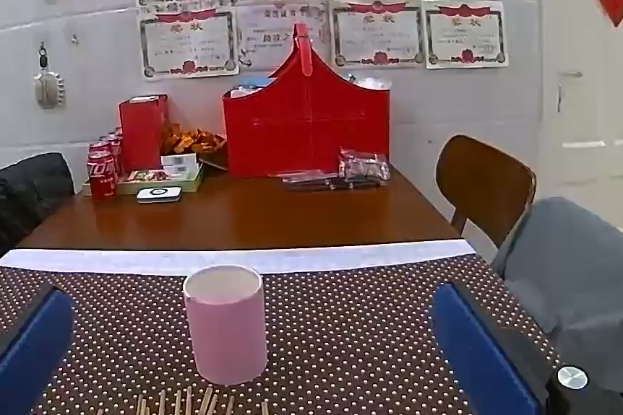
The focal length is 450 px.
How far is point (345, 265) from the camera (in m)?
0.657
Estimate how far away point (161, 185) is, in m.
1.048
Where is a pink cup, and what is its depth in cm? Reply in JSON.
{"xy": [223, 296], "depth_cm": 42.9}
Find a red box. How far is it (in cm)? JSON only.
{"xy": [143, 114], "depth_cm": 114.9}
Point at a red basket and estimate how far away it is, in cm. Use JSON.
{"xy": [295, 124], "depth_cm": 108.0}
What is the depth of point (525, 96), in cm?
123.7
